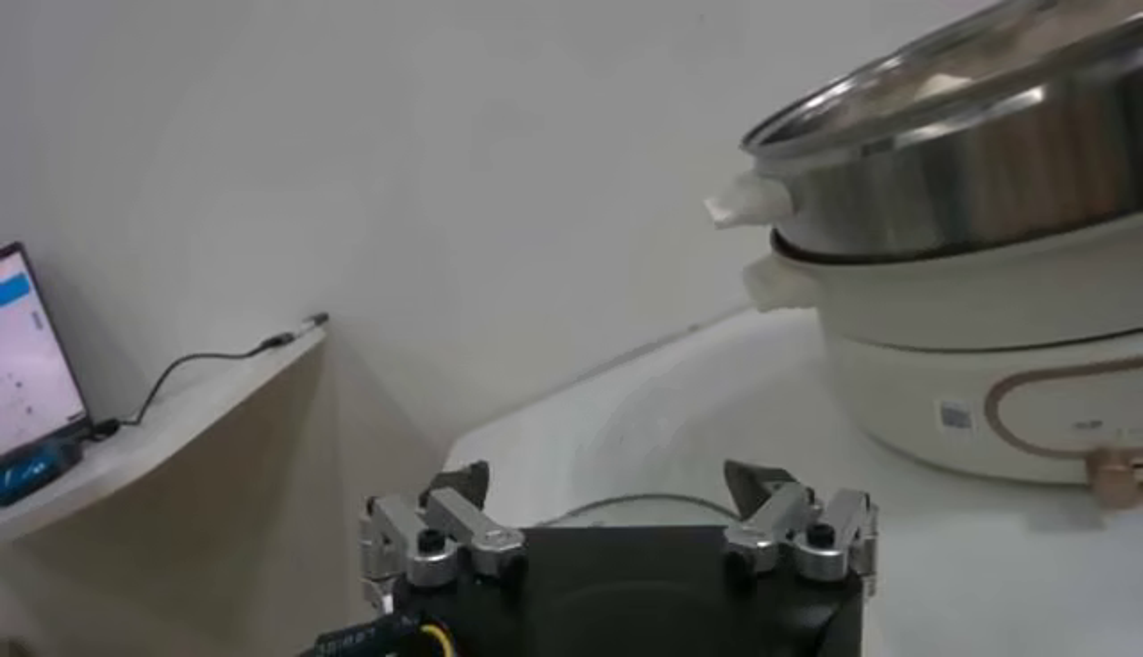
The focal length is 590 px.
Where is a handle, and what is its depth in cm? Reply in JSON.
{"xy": [756, 202], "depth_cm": 34.9}
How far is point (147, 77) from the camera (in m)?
0.66
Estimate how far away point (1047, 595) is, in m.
0.26
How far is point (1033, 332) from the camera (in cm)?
27.1
